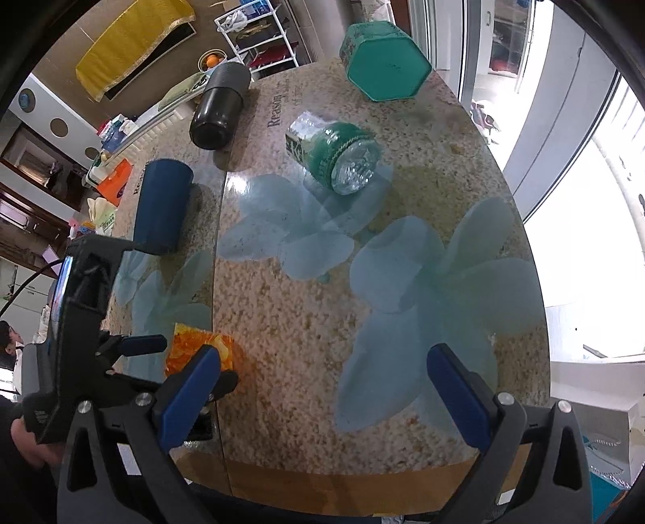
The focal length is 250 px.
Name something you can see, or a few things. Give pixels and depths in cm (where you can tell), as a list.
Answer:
- black cylinder (220, 107): 26.5 cm
- green hexagonal box (383, 71): 21.5 cm
- green glass cup (335, 155)

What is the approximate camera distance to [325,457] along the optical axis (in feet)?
0.574

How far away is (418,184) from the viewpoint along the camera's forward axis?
22.0 centimetres

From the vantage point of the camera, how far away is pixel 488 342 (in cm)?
16.8

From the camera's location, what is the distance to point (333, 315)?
0.209 metres

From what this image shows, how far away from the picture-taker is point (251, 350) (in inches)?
8.62

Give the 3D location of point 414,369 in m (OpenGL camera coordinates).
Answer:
(0.071, -0.075, -0.180)

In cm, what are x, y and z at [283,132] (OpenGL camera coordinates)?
(-5.6, 19.1, -28.8)

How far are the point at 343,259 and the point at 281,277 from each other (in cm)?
6.0

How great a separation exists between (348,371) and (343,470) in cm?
9.6

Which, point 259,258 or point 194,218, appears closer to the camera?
point 259,258

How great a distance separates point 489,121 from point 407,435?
1.319 metres

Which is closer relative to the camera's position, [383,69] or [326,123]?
[326,123]

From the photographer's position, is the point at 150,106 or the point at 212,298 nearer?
the point at 212,298

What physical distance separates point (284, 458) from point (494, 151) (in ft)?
4.700

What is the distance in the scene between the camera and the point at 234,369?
0.717 feet

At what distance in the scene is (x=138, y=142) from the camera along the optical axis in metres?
1.435

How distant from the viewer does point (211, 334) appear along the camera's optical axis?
0.199m
